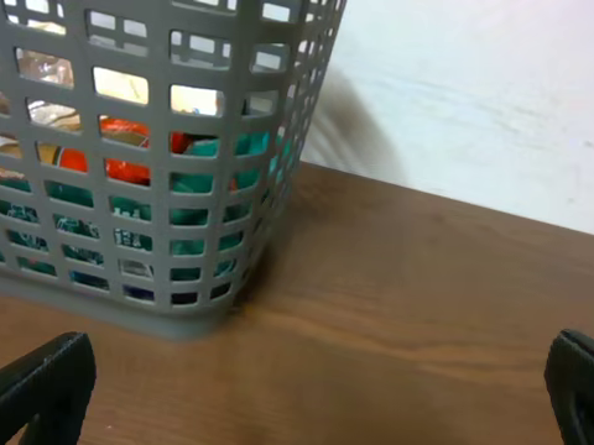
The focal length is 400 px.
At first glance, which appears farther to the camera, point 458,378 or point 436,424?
point 458,378

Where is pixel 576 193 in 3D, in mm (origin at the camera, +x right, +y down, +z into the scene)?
(416, -43, 564)

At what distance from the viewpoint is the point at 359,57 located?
0.545 m

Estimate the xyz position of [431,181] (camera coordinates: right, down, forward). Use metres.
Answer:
(0.209, -0.064, 0.608)

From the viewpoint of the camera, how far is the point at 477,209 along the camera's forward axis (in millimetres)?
593

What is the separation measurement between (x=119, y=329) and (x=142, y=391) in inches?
2.30

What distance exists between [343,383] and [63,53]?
0.264 m

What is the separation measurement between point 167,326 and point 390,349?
0.586 feet

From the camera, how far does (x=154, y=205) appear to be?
0.220 metres

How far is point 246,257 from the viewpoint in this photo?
0.976ft

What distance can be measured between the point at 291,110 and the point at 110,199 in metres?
0.115

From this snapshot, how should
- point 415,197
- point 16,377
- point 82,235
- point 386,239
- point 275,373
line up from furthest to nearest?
point 415,197 > point 386,239 > point 275,373 > point 82,235 > point 16,377

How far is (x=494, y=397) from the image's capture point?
30.4 cm

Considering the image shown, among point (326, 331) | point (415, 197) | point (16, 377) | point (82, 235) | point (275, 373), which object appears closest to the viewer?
point (16, 377)

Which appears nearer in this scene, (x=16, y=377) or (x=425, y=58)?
(x=16, y=377)

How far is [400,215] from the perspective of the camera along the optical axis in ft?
1.766

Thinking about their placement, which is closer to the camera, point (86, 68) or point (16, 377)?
point (16, 377)

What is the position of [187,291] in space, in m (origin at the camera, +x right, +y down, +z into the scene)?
(-0.071, 0.045, 0.271)

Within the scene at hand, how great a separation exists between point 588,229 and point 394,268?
1.252 ft

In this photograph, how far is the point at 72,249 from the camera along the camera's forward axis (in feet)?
0.865

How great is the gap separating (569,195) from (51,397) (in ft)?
2.201

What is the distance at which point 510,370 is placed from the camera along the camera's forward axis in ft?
1.084

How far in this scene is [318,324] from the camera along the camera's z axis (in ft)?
1.130
